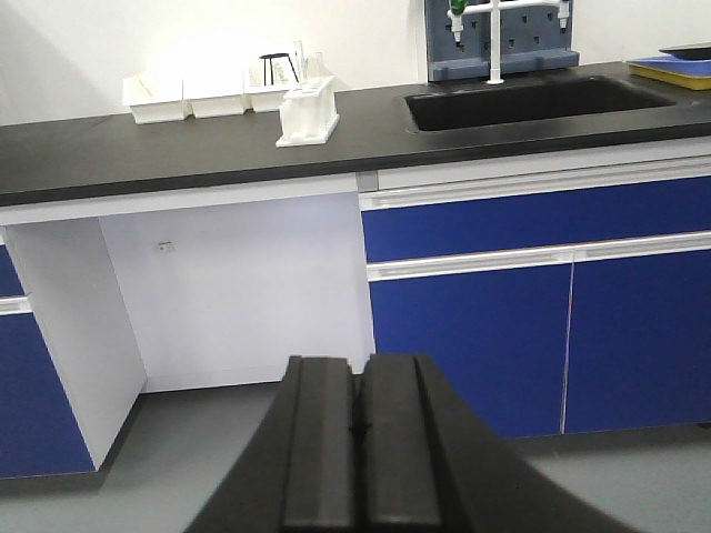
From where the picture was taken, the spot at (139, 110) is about 144 centimeters away.
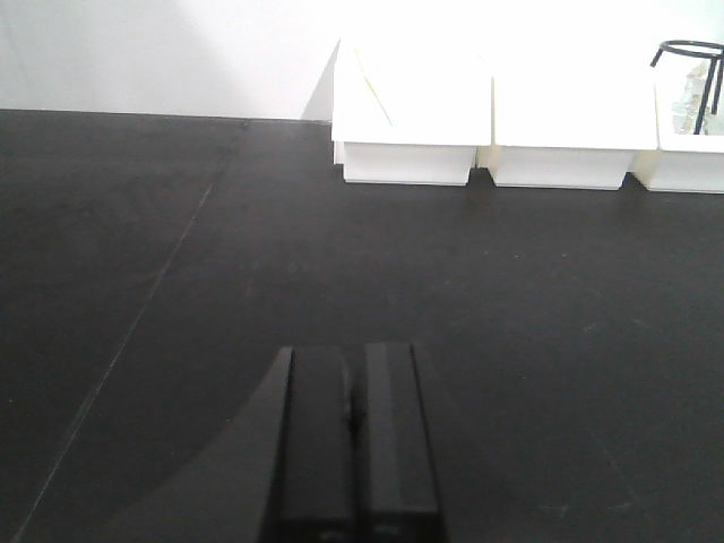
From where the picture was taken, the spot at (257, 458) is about 8 centimeters away.
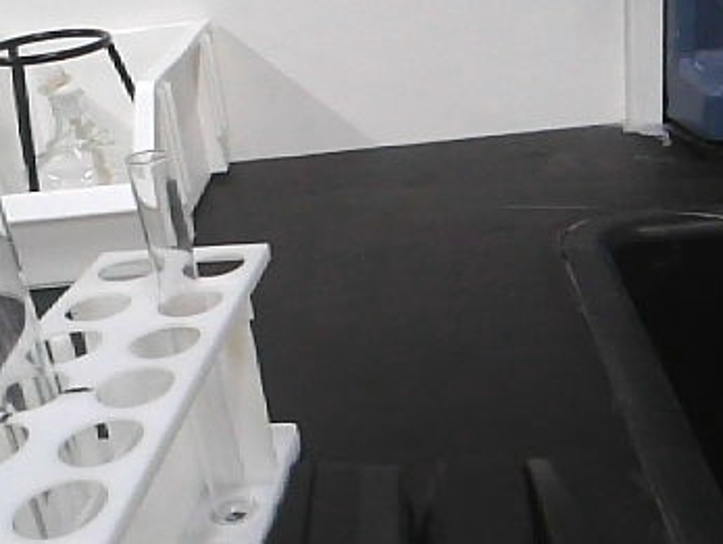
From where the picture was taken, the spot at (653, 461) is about 40 centimeters away.
